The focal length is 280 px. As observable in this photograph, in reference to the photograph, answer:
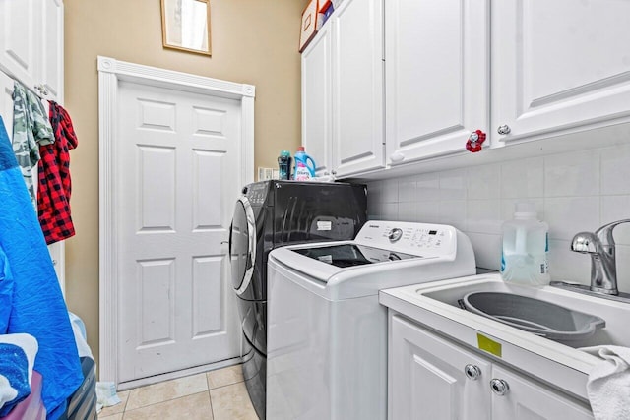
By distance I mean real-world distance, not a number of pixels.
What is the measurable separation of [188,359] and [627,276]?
2.41 meters

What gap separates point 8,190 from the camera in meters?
0.93

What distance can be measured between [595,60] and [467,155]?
0.42 m

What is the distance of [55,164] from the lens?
4.73 ft

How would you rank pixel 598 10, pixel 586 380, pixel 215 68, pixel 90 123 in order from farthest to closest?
pixel 215 68, pixel 90 123, pixel 598 10, pixel 586 380

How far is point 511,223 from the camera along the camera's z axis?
103cm

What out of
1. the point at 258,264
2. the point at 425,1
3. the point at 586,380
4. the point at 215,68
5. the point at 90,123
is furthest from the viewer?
the point at 215,68

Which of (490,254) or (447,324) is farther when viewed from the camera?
(490,254)

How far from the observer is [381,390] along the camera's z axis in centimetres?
91

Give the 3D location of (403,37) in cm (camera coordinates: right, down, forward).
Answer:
(38, -74, 121)

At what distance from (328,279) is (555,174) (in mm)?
900

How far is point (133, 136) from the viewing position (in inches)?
76.5

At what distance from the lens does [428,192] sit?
59.2 inches

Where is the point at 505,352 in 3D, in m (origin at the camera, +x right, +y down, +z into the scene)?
(0.40, 0.30, 0.59)

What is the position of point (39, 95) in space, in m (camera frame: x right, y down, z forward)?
(-1.36, -0.56, 1.39)

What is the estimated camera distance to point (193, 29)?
6.63 ft

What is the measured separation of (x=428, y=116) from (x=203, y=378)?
221 centimetres

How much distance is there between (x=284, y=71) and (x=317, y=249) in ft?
5.39

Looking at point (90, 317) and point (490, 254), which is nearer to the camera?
point (490, 254)

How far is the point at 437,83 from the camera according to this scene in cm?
106

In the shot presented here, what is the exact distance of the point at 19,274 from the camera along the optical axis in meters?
0.90

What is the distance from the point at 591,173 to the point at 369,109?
2.97 ft
